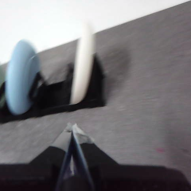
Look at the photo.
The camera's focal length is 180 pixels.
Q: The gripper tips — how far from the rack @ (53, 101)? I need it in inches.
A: ~14.8 inches
